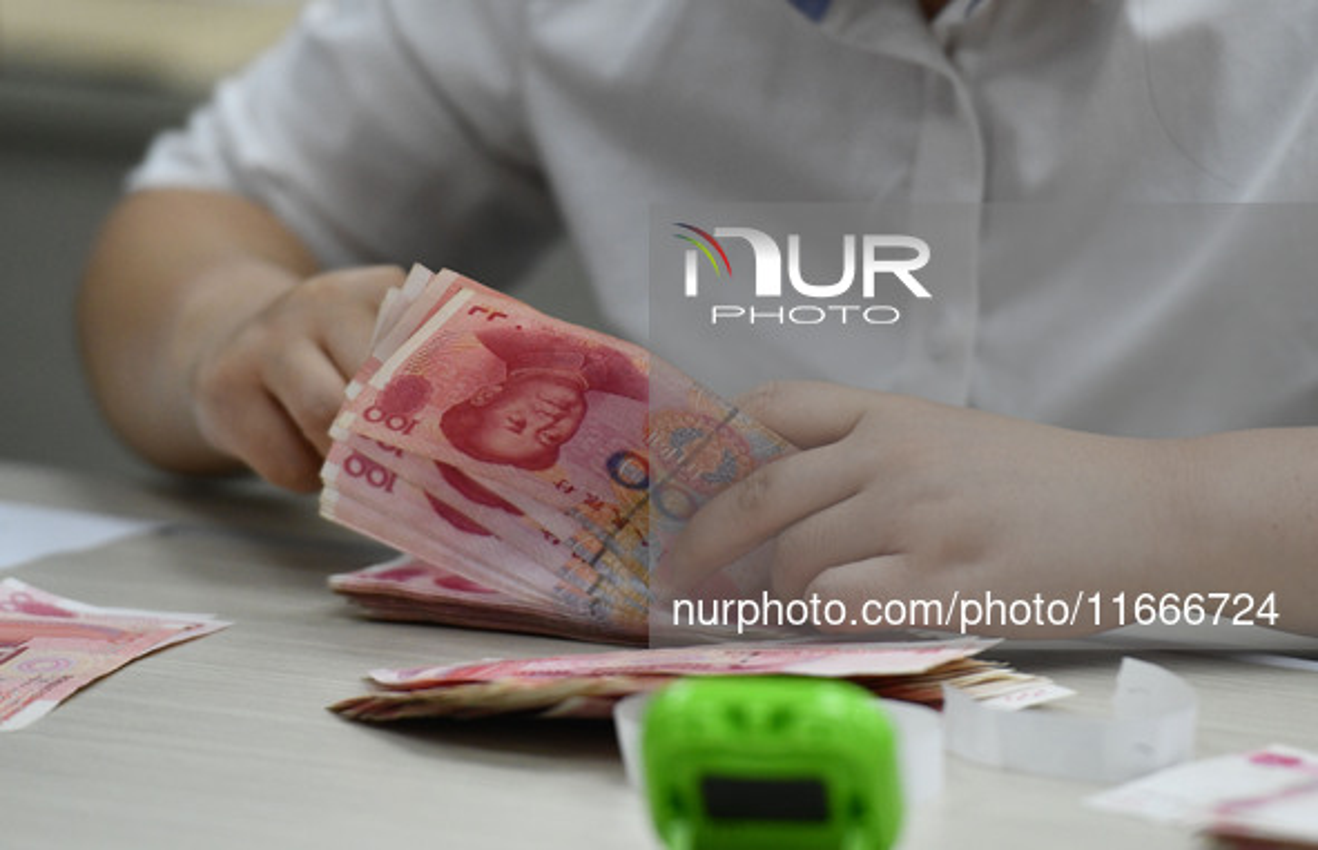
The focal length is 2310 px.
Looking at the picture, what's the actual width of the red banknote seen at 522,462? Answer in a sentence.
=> The red banknote seen at 522,462 is roughly 73 mm across.
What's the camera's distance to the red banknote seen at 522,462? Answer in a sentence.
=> The red banknote seen at 522,462 is at a depth of 547 mm.
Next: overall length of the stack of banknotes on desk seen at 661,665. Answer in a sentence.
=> Measured along its longest side, the stack of banknotes on desk seen at 661,665 is about 151 mm.
